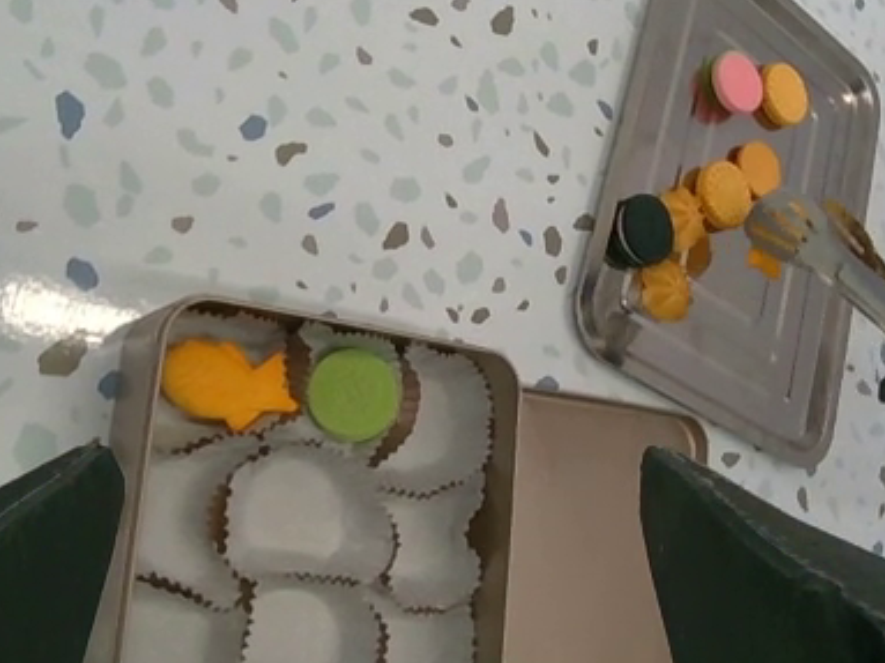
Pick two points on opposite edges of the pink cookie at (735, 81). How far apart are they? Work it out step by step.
True size ~ 4.5 cm
Endpoints: (735, 51), (735, 112)
Size in the image = 112 - 51 = 61 px
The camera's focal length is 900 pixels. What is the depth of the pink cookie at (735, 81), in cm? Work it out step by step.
Depth = focal length * true size / size in the image = 900 * 4.5 / 61 = 66.4 cm
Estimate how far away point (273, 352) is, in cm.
42.0
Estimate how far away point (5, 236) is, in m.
0.38
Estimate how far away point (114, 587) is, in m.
0.35
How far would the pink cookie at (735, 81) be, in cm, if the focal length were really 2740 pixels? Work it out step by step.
Depth = focal length * true size / size in the image = 2740 * 4.5 / 61 = 202.1 cm
